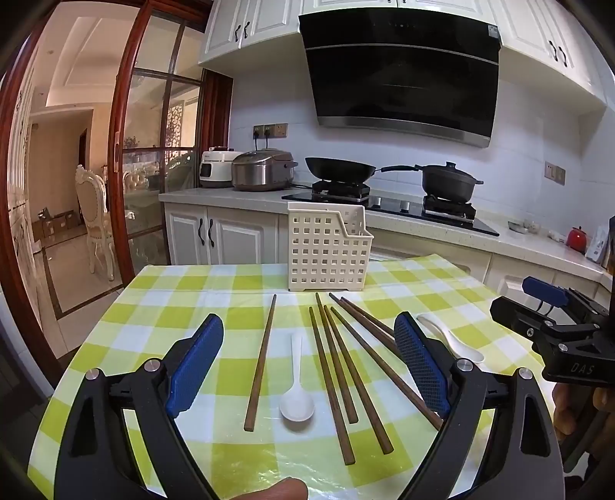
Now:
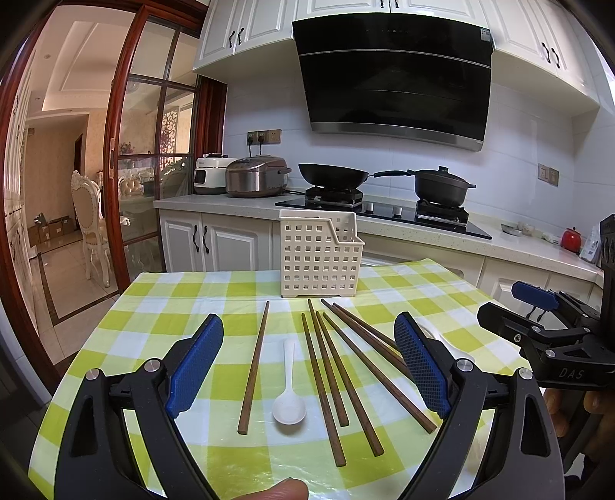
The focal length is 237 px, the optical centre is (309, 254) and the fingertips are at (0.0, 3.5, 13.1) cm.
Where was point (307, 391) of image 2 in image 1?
[315, 386]
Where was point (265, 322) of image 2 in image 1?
[272, 316]
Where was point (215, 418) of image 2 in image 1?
[221, 414]
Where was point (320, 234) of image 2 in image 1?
[329, 227]
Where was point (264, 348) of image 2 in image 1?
[271, 342]
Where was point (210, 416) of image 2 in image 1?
[215, 412]
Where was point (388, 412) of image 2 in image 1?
[397, 408]
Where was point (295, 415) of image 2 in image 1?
[303, 411]
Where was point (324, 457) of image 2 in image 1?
[332, 454]
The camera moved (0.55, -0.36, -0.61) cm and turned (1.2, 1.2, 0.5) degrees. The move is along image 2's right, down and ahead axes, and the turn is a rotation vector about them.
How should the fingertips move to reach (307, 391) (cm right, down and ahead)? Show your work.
Same point in image 1: (315, 386)
Lens distortion: too large to triangulate
Depth by eye ~ 22.7 cm
Right of the camera ~ -0.2 cm
Down from the camera ~ 14.9 cm
Offset = (right, down, depth) - fingertips = (-0.2, 14.9, 22.7) - (0.0, 3.5, 13.1) = (-0.2, 11.4, 9.6) cm
If I closed now, would that point be between the fingertips? no
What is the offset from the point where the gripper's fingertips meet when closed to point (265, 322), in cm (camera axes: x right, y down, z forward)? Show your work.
Same point in image 1: (272, 316)
Lens distortion: small
With the camera's turn undone = (272, 316) rotated by (-1.2, -1.2, -0.5) degrees = (267, 322)
Parallax in x = 267 - 265 = 2 px, too small to triangulate
Depth by eye ~ 34.6 cm
Right of the camera ~ -6.8 cm
Down from the camera ~ 10.4 cm
Offset = (right, down, depth) - fingertips = (-6.8, 10.4, 34.6) - (0.0, 3.5, 13.1) = (-6.8, 6.9, 21.5) cm
If I closed now, would that point be between the fingertips? no
